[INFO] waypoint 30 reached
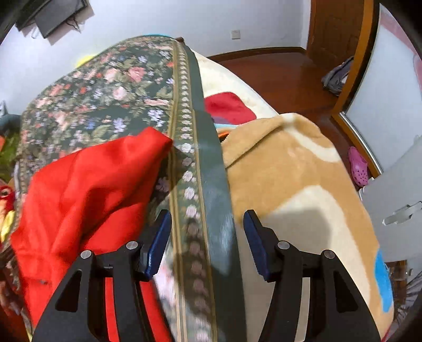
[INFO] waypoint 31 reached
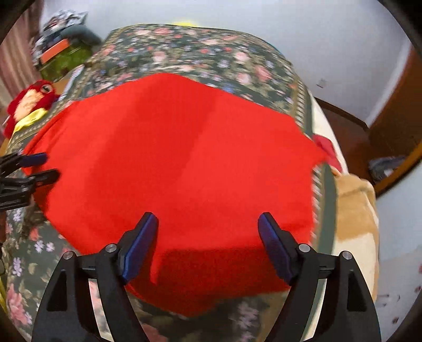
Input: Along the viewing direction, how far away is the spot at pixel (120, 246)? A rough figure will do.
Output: I'd estimate 7 cm.
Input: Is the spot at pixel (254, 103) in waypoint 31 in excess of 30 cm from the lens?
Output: No.
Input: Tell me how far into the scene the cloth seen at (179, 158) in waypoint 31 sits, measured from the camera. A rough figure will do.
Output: Around 14 cm.
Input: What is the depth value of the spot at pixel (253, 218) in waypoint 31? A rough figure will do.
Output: Roughly 12 cm from the viewpoint.
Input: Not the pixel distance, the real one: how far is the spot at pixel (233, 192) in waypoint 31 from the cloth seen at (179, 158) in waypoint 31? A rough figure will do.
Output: It comes to 5 cm.
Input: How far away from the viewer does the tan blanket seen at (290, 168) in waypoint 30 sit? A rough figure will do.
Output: That's 15 cm.
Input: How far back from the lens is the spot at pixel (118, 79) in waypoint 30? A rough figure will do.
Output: Looks like 30 cm.
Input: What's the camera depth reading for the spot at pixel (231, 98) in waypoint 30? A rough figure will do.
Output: I'd estimate 27 cm.
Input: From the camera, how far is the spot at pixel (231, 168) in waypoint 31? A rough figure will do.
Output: Maybe 14 cm.
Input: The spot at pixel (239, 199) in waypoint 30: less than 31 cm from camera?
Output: Yes.
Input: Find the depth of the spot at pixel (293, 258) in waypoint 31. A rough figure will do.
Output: 6 cm or so.
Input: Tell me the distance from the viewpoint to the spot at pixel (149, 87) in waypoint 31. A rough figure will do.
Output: It's roughly 18 cm from the lens.
